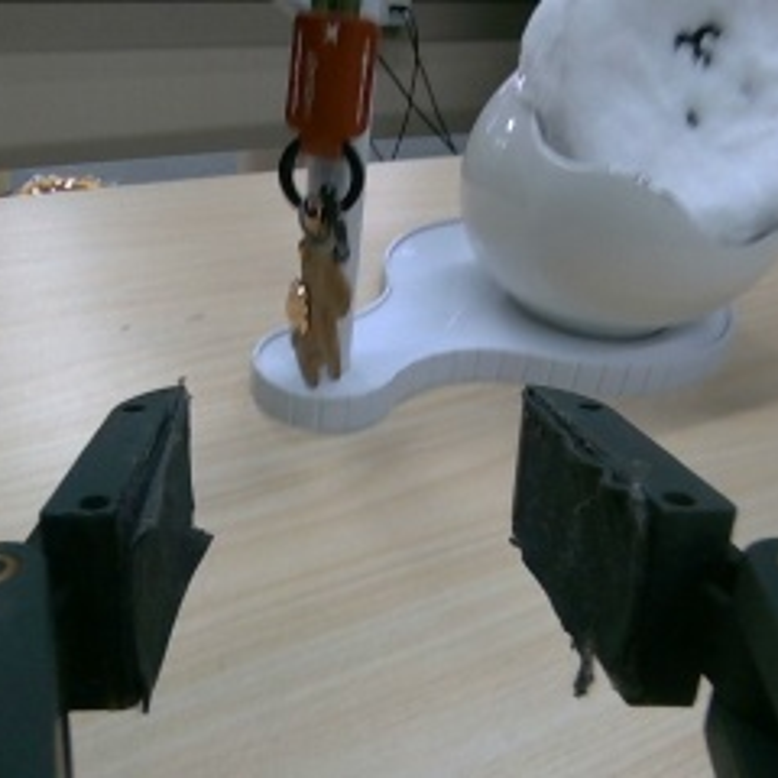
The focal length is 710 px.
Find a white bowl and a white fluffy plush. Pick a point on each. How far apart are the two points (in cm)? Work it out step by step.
White bowl: at (591, 244), depth ≈ 26.2 cm
White fluffy plush: at (714, 95), depth ≈ 27.2 cm
Offset in the image plane ≈ 8.0 cm
Depth offset = 27.2 - 26.2 = 1.0 cm
Straight-line distance = sqrt(offset in the image plane^2 + depth offset^2) = sqrt(8.0^2 + 1.0^2) = 8.1 cm
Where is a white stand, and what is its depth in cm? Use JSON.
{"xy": [445, 332], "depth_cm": 30.4}
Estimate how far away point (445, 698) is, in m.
0.174
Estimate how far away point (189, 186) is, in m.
0.497
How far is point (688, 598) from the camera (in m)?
0.073
